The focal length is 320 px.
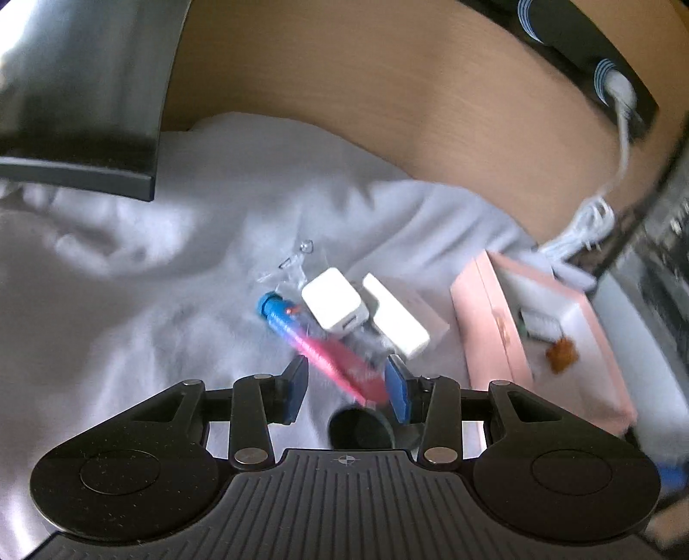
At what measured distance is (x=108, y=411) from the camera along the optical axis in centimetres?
14.3

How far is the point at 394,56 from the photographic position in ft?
0.820

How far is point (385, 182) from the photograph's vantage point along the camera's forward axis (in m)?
0.307

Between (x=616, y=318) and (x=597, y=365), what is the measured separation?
0.085m

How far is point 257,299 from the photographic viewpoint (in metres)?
0.250

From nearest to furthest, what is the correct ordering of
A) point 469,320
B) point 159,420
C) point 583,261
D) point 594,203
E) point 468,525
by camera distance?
point 468,525 < point 159,420 < point 469,320 < point 594,203 < point 583,261

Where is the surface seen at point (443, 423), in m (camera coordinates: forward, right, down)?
(0.072, 0.024, 0.034)

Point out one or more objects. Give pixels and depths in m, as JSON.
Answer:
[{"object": "white charger cube", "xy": [333, 306], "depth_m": 0.225}, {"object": "white carton", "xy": [400, 318], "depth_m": 0.230}]

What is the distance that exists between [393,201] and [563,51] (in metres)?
0.268

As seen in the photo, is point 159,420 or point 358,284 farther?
point 358,284

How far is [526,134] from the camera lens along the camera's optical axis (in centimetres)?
30.7

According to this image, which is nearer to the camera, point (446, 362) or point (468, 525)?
point (468, 525)

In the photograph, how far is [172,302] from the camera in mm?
218

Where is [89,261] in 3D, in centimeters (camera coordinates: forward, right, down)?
(18.1, -18.8, -1.7)

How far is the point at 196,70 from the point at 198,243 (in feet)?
0.575

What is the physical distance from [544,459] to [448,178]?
34.4cm

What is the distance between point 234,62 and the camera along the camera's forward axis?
237mm

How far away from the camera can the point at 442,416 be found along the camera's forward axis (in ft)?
0.245
